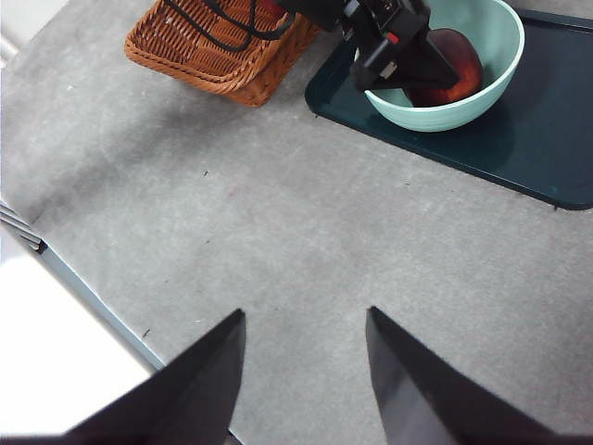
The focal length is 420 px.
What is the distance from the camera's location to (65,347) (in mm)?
379

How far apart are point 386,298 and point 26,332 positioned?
345 millimetres

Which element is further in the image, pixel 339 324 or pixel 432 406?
pixel 339 324

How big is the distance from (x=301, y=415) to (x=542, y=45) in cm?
34.5

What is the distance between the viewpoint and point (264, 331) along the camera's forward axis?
0.319 m

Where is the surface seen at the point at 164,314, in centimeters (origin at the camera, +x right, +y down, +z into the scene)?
(-11.9, 8.0, 35.6)

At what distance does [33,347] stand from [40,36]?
1.726ft

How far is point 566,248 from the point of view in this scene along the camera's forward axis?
0.901ft

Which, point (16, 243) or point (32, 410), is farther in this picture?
point (16, 243)

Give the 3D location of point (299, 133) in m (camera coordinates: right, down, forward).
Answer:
(-0.004, -0.084, 0.397)

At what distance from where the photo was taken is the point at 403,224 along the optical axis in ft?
1.049

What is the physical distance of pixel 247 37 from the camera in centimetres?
45.6

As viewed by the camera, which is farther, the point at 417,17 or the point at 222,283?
the point at 222,283

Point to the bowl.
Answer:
[482, 82]

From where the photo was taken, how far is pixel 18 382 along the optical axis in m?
0.378

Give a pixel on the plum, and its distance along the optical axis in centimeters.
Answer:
(454, 51), 29.9 centimeters

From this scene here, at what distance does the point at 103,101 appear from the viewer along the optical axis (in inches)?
20.83

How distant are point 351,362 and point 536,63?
27.8cm

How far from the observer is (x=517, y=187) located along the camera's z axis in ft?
0.984
